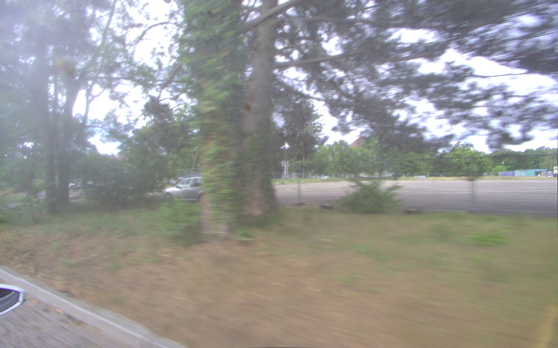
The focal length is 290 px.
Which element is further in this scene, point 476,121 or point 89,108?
point 89,108

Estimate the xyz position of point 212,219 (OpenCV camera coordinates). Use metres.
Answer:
(-1.12, 0.66, 4.82)

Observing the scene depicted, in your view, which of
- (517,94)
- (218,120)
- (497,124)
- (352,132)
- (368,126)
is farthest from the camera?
(368,126)

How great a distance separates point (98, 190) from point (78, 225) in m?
5.20

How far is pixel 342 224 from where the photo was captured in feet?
22.6

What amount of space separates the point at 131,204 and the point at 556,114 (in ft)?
47.7

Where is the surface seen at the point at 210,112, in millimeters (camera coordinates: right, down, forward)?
(-1143, -1078, 4763)

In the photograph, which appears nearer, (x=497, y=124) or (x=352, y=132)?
(x=497, y=124)

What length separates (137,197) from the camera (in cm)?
1167

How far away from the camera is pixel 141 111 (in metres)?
11.4

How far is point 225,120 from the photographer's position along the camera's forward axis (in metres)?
4.81

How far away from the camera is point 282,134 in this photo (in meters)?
13.8

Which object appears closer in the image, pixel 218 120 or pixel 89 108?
pixel 218 120

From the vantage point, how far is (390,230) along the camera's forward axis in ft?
20.0

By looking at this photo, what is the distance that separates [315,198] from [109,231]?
13550 mm

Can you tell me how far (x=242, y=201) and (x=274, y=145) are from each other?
1000 centimetres

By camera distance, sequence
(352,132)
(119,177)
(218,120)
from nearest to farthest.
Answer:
1. (218,120)
2. (119,177)
3. (352,132)

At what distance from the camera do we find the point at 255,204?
23.1ft

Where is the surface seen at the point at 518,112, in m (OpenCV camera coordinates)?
(5.76, -1.55, 6.88)

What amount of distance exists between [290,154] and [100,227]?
10.7m

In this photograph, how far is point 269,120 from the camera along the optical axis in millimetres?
7738

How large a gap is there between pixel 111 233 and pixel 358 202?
7.61 metres

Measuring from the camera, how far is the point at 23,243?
5.59 meters
